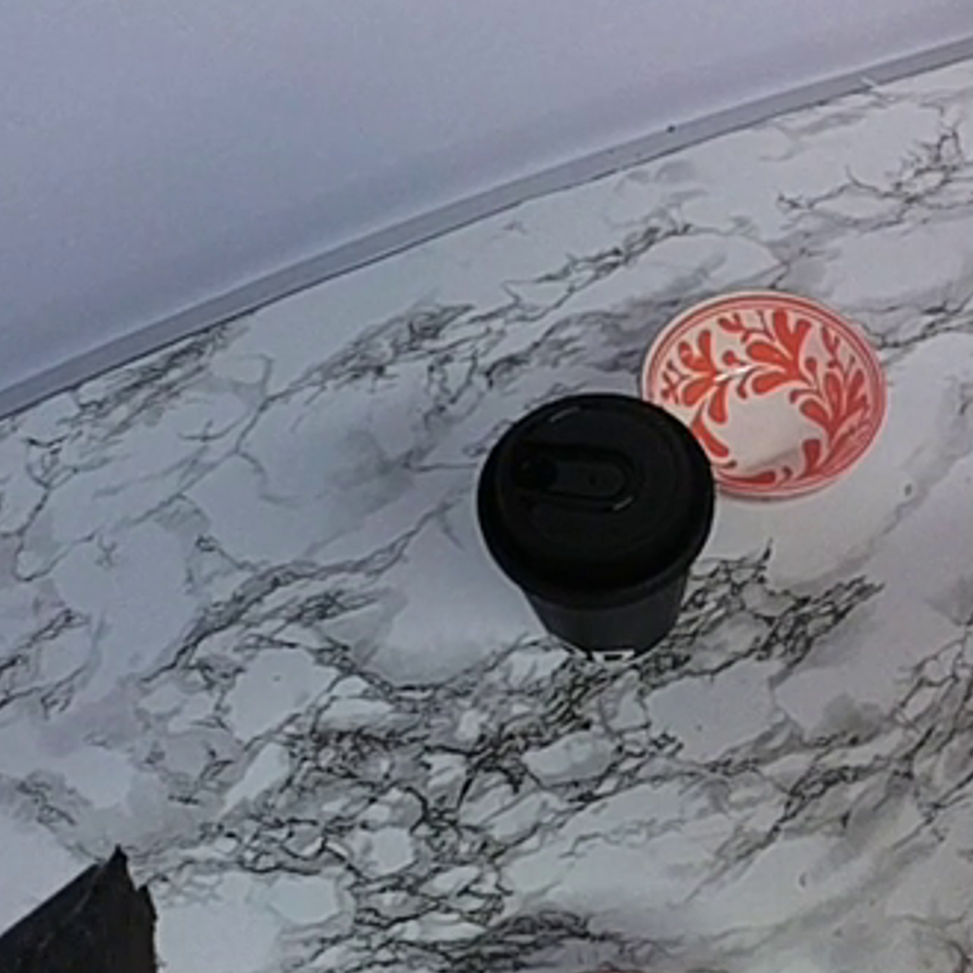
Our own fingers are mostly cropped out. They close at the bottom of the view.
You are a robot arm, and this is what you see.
- Give the horizontal offset in the image from the fingertips to the black lid at pixel column 594, row 482.
- 11 mm right.
- Side of the red-patterned bowl at pixel column 779, row 384 with respect to the end effector: left or right?
[A] left
[B] right
- [B]
- Given the gripper's current pointing direction, how far ahead of the fingertips is the red-patterned bowl at pixel column 779, row 384?
[A] 399 mm
[B] 826 mm
- [A]
- How much reach is still needed along the approach axis to get level with the black lid at pixel column 594, row 482?
[A] 393 mm
[B] 258 mm
[C] 597 mm
[D] 908 mm
- [B]
